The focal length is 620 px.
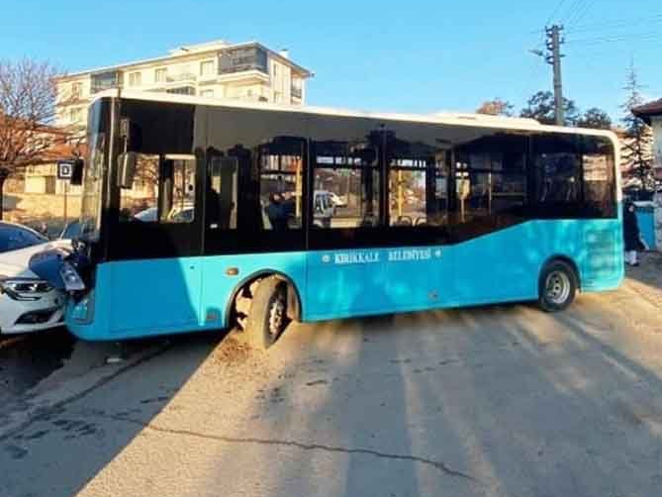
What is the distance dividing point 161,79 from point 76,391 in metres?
74.5

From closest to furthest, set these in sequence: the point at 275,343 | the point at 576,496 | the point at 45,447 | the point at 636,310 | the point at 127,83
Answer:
1. the point at 576,496
2. the point at 45,447
3. the point at 275,343
4. the point at 636,310
5. the point at 127,83

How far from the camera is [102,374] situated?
6.77 meters

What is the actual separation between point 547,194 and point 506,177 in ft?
3.17

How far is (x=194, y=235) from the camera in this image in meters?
7.16

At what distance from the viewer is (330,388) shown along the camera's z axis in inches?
246

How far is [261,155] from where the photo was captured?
7.59 meters

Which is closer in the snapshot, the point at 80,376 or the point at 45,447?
the point at 45,447

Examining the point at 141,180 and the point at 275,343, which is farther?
the point at 275,343

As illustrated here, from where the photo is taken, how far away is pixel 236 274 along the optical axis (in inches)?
295

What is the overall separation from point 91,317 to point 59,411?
136cm

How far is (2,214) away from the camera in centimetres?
2649

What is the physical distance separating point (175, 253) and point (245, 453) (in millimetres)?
3057

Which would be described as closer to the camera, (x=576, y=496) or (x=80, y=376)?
(x=576, y=496)

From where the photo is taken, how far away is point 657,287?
44.2 ft

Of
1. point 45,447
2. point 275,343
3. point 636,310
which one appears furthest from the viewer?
point 636,310

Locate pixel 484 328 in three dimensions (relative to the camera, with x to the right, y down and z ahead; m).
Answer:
(2.22, 1.16, 9.24)

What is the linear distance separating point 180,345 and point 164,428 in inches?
115

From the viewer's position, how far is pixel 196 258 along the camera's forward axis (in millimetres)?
7186

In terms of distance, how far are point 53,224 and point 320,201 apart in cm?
2295

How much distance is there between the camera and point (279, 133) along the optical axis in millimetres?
7734

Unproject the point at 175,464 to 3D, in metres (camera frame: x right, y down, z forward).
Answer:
(-1.12, 1.54, 4.42)

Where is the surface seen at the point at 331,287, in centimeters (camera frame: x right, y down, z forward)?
(0, 51, 815)
